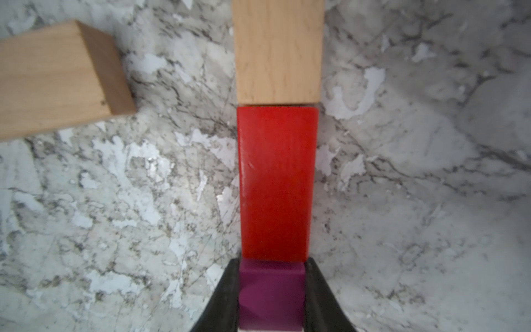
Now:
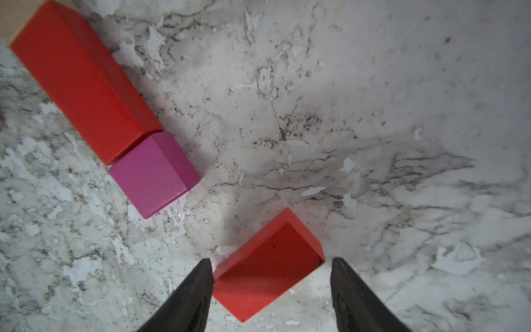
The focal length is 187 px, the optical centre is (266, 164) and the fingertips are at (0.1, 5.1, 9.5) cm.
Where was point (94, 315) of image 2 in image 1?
[91, 324]
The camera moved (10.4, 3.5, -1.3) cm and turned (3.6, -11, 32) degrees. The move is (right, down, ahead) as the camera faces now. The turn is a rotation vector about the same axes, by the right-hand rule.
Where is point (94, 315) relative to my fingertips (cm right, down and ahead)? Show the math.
Same point in image 1: (91, 324)
Lens distortion: small
With the camera's turn undone = (91, 324) rotated by (-3.6, 11, -32) degrees = (242, 385)
Disparity in x = 242 − 94 = 148 px
Pixels from centre = 242 − 266 = -24 px
Depth = (focal length × move right − pixels from centre × move ahead) / disparity = (187 × 10.4 − (-24) × (-1.3)) / 148 = (1944.8 − 31.2) / 148 = 1913.6 / 148 = 12.9 cm
Right of the camera ≈ -12.0 cm
Down from the camera ≈ 9.8 cm
Offset = (right, down, depth) − fingertips = (-12.0, 9.8, 12.9) − (0.1, 5.1, 9.5) = (-12.1, 4.7, 3.4) cm
Would the fingertips close on that exact spot? no
